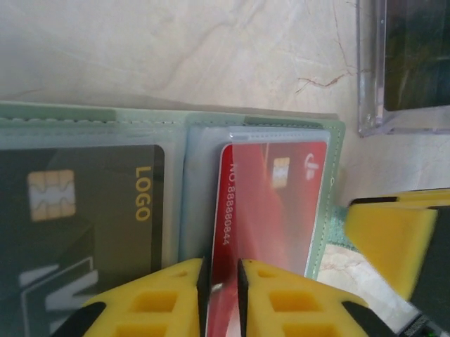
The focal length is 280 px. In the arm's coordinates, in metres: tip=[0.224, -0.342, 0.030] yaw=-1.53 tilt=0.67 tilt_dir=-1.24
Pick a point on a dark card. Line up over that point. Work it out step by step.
Dark card: pixel (81, 207)
Spot straight below the gripper: (218, 269)
Offset right in the picture ≈ -0.038 m
Offset up in the picture ≈ 0.032 m
Picture right, in the arm's axes = (cos(yaw), sin(yaw)) = (cos(-1.53), sin(-1.53)) = (0.041, -0.999)
Picture up, in the arm's axes = (-sin(yaw), cos(yaw)) = (0.999, 0.041)
Move = offset right × picture right + offset up × picture up = -0.038 × (0.041, -0.999) + 0.032 × (0.999, 0.041) = (0.030, 0.039) m
New position = tip + move = (0.224, -0.342) + (0.030, 0.039) = (0.254, -0.303) m
Length of the move = √(0.030² + 0.039²) = 0.049 m
Already lined up (within 0.02 m)? 0.049 ≥ 0.02, so no
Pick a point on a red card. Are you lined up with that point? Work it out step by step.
Red card: pixel (269, 180)
Spot straight below the gripper: (218, 269)
Offset right in the picture ≈ 0.025 m
Offset up in the picture ≈ 0.027 m
Picture right, in the arm's axes = (cos(yaw), sin(yaw)) = (cos(-1.53), sin(-1.53)) = (0.041, -0.999)
Picture up, in the arm's axes = (-sin(yaw), cos(yaw)) = (0.999, 0.041)
Move = offset right × picture right + offset up × picture up = 0.025 × (0.041, -0.999) + 0.027 × (0.999, 0.041) = (0.028, -0.024) m
New position = tip + move = (0.224, -0.342) + (0.028, -0.024) = (0.252, -0.366) m
Length of the move = √(0.028² + (-0.024)²) = 0.037 m
Lined up (within 0.02 m)? 0.037 ≥ 0.02, so no
